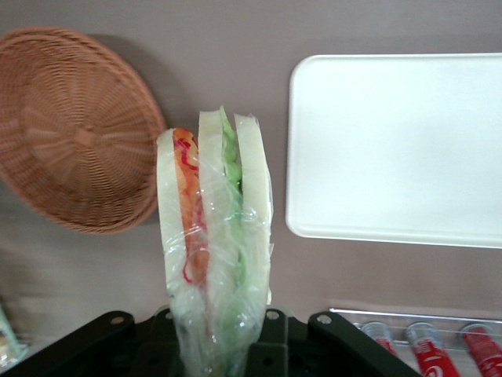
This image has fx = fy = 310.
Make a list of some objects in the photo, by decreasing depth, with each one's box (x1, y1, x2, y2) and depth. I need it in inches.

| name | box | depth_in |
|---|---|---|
| red soda can | [406, 322, 460, 377] | 20.2 |
| red soda can | [461, 324, 502, 377] | 19.5 |
| brown wicker basket | [0, 27, 166, 233] | 17.9 |
| white tray | [286, 53, 502, 247] | 16.4 |

